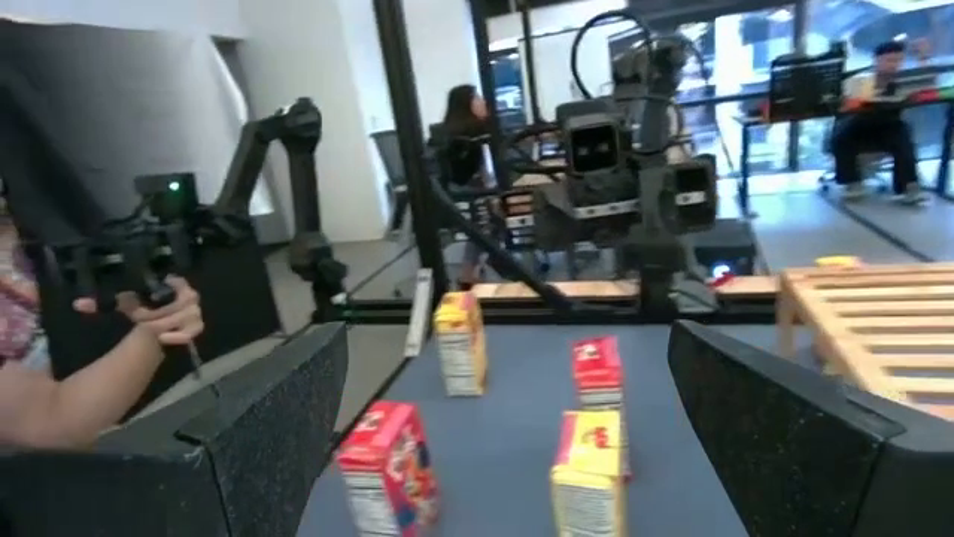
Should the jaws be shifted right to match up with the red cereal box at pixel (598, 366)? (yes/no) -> Yes
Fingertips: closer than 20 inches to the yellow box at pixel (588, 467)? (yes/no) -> Yes
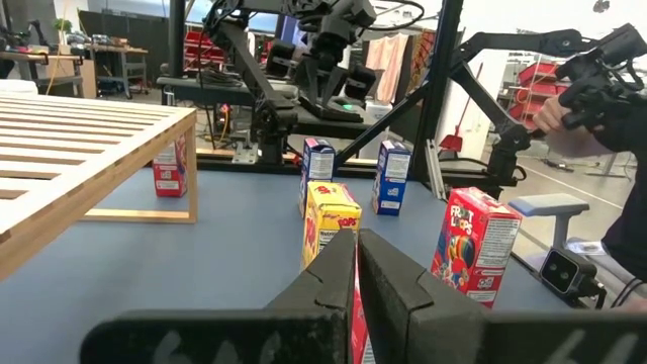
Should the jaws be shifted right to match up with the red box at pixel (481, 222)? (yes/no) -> Yes
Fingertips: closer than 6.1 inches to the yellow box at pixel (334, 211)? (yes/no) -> No
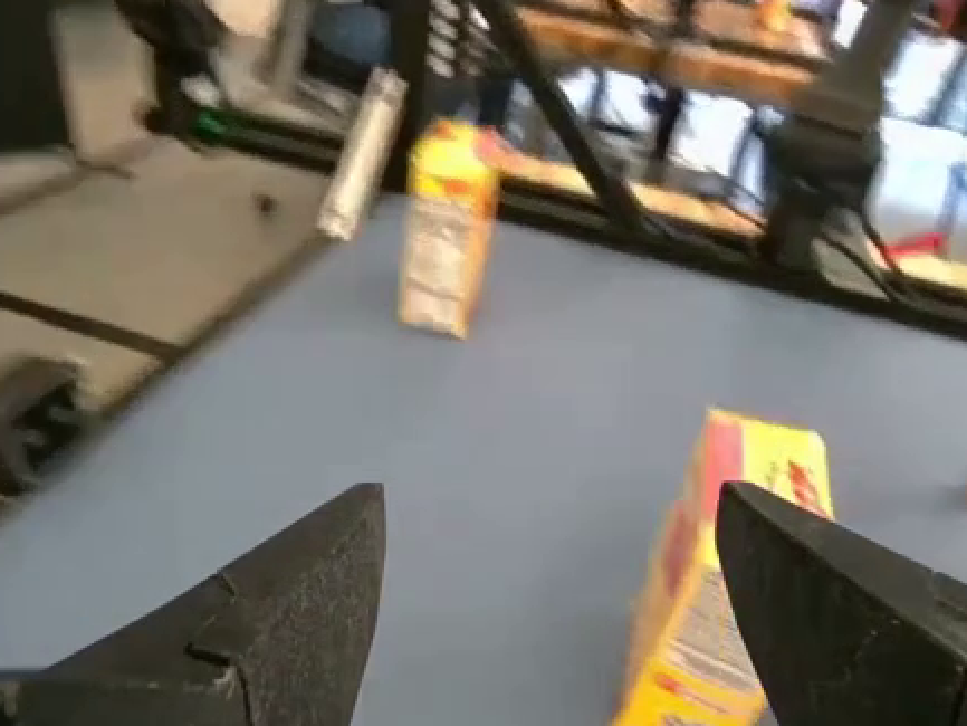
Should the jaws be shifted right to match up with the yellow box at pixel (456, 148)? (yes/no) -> No
